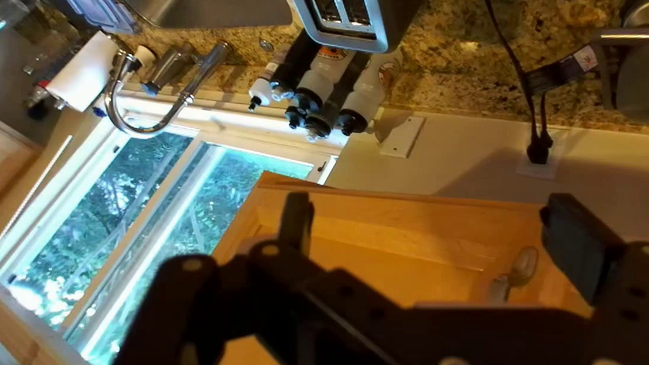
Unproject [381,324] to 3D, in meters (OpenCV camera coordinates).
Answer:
(0.011, 0.027, 0.082)

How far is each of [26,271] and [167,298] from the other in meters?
1.914

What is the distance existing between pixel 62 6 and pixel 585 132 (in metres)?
1.856

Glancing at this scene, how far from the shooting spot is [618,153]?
72.9cm

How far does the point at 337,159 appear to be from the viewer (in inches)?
40.82

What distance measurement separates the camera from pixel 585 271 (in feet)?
0.429

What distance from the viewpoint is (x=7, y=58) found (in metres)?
1.844

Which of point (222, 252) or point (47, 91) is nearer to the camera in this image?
point (222, 252)

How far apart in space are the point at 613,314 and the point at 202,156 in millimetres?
1475

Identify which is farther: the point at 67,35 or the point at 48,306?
the point at 67,35

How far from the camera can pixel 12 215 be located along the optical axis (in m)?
1.690

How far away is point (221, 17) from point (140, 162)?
67.2 centimetres

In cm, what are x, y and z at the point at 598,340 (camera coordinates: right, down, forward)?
(4.7, 2.7, 7.3)

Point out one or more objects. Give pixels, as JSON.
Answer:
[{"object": "handle", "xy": [523, 264]}, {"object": "window", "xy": [162, 196]}]

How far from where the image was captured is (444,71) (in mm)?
987

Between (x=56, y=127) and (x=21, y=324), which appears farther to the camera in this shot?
(x=56, y=127)

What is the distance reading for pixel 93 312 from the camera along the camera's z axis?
1310 millimetres

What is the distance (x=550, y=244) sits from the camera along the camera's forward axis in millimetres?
155
